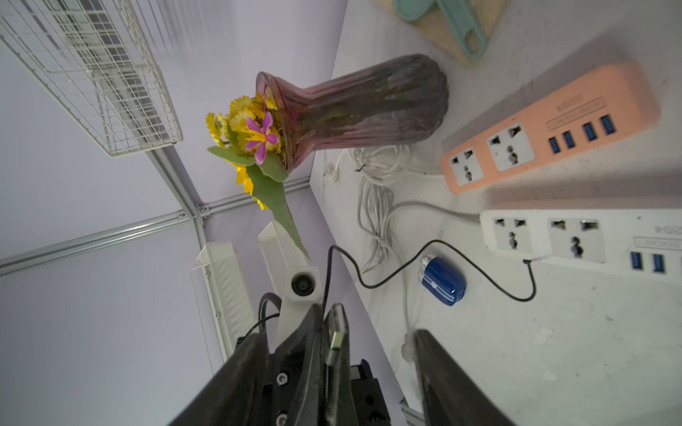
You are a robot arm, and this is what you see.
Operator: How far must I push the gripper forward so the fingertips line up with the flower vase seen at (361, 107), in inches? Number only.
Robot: 8.9
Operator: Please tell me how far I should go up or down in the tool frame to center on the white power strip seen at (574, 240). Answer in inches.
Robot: down: 1.0
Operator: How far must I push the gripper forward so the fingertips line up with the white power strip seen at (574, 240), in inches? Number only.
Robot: 4.3
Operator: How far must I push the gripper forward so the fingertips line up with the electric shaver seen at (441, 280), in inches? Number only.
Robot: 8.5
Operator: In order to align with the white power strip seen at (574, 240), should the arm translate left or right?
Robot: right
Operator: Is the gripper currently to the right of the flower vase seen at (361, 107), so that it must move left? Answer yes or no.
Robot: No
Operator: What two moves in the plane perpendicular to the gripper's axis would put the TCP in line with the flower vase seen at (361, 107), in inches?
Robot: right: 1.0, up: 2.5
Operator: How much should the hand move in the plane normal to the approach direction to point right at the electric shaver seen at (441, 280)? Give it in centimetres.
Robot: right: 15.6, down: 16.4
